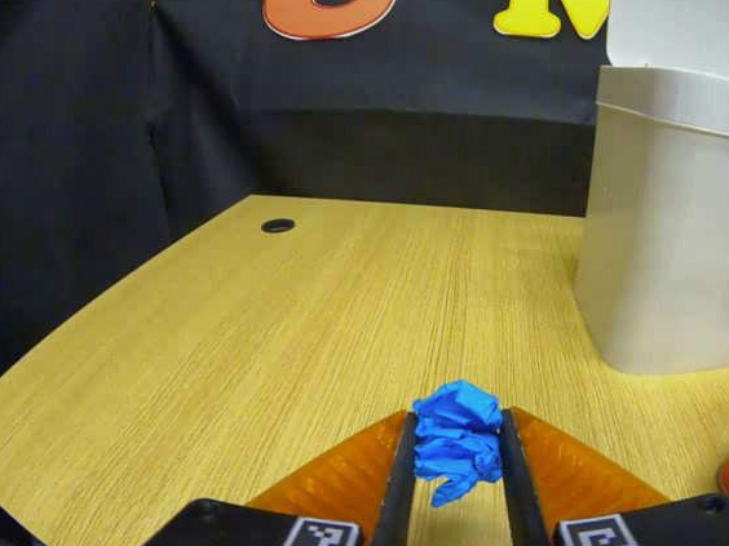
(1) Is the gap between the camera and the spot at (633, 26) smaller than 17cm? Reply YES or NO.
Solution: NO
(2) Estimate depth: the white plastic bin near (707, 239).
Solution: 21.5cm
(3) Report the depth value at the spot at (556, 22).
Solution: 47.8cm
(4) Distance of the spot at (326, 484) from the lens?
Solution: 10.1cm
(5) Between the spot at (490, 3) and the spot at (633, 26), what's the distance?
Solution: 30.4cm
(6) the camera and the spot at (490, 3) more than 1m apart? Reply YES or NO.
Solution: NO
